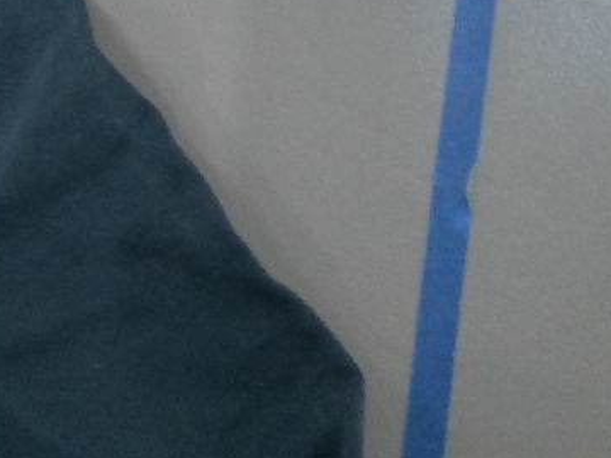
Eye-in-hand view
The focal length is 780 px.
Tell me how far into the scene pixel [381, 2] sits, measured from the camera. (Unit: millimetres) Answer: 201mm
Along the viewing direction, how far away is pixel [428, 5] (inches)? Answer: 7.8in
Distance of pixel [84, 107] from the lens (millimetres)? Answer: 209mm
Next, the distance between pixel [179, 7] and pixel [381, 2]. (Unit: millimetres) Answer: 55mm
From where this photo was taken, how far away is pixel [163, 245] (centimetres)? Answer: 20.3cm
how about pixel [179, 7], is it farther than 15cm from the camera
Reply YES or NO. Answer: YES
